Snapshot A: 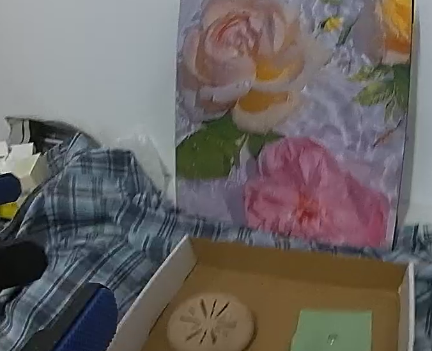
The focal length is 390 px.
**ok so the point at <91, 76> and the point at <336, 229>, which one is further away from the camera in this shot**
The point at <91, 76>.

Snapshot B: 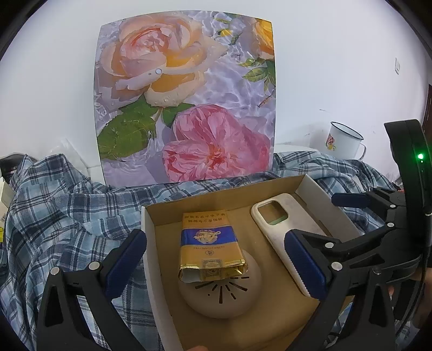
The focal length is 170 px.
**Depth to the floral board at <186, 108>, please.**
0.223 metres.

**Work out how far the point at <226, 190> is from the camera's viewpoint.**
0.200 metres.

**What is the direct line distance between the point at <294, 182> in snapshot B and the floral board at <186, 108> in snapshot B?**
0.199 metres.

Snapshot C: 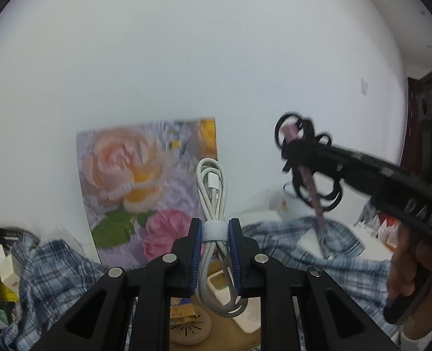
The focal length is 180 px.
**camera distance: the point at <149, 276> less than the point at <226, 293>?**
Yes.

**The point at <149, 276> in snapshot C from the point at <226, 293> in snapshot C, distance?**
0.280 metres.

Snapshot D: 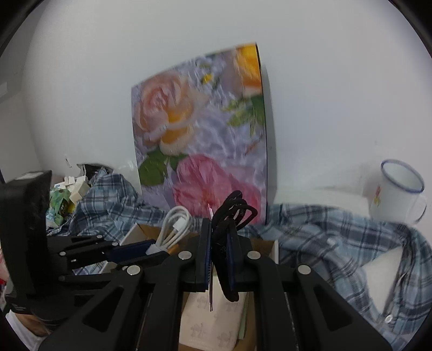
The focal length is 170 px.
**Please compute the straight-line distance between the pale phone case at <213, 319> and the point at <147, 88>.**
0.412 metres.

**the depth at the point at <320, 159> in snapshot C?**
0.099 metres.

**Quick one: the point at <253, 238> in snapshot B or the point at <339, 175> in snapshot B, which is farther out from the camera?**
The point at <339, 175> in snapshot B.

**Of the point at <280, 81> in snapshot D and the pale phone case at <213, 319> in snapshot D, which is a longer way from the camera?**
The point at <280, 81> in snapshot D.

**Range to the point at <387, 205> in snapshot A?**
0.393 metres.

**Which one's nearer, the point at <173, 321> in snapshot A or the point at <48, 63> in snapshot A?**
The point at <173, 321> in snapshot A.

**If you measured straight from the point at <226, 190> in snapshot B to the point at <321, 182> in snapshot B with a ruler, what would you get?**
0.170 metres.

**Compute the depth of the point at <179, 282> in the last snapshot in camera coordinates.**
0.062 metres.

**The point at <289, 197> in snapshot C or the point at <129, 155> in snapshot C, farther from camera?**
The point at <289, 197> in snapshot C.

